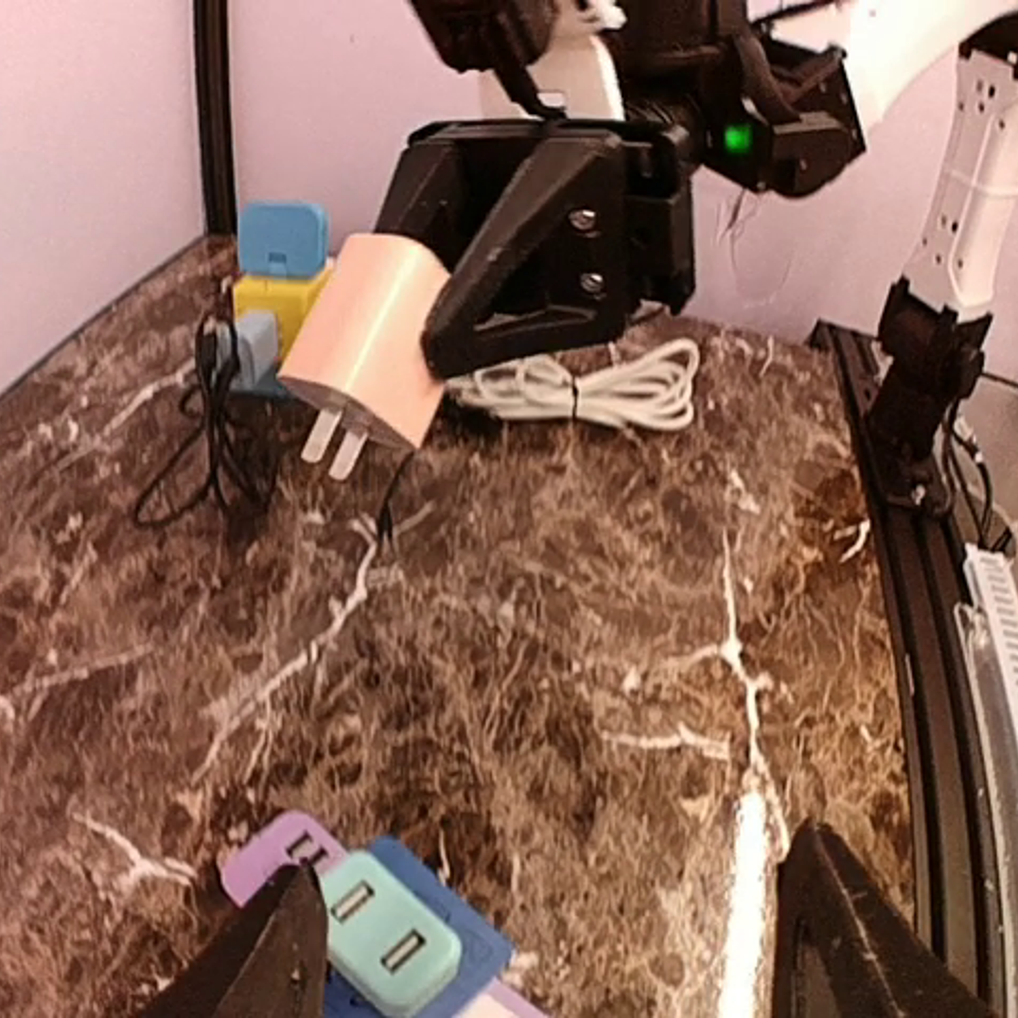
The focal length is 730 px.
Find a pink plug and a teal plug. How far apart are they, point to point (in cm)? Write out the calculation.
Pink plug: at (363, 340), depth ≈ 16.2 cm
Teal plug: at (376, 929), depth ≈ 15.8 cm
Difference in the image plane ≈ 14.2 cm
Depth difference = 16.2 - 15.8 = 0.4 cm
Total distance = √(difference in the image plane² + depth difference²) = √(14.2² + 0.4²) = 14.2 cm
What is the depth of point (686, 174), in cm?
20.3
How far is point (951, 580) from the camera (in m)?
0.46
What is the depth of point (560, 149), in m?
0.19
